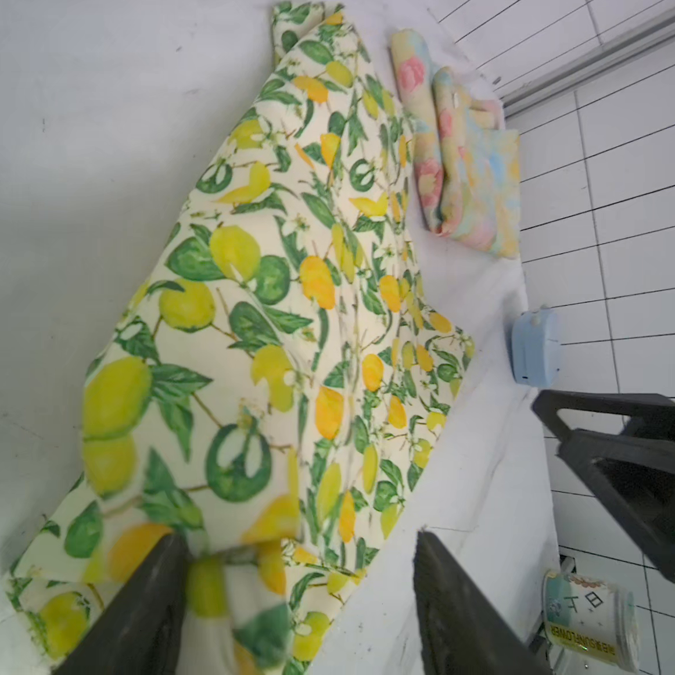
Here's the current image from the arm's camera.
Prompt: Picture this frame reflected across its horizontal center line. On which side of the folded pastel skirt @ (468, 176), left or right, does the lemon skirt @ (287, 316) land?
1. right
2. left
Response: 2.

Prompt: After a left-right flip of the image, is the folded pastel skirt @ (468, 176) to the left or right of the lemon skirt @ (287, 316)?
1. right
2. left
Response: 2.

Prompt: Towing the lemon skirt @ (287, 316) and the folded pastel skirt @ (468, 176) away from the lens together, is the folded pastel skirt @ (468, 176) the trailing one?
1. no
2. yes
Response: 1.

